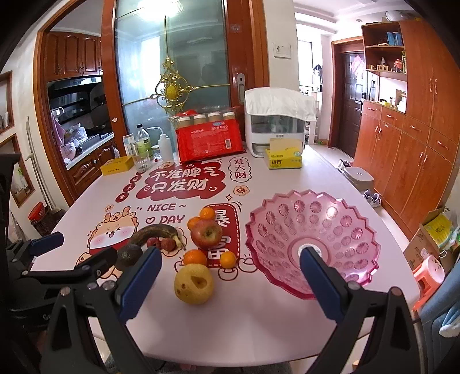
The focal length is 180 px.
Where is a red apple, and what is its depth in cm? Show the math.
Pixel: (206, 231)
Edge pixels: (195, 244), (217, 223)
Size in pixels = √((217 - 195)² + (244 - 223)²) = 30 px
Real size ≈ 6.2 cm
Distance from the camera = focal length · real size / size in pixels = 180 · 6.2 / 30 = 37.2 cm
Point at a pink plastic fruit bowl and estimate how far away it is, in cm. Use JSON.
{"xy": [289, 222], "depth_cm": 38.7}
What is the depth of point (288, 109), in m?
0.597
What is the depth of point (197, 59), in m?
0.653
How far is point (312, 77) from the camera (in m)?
2.551
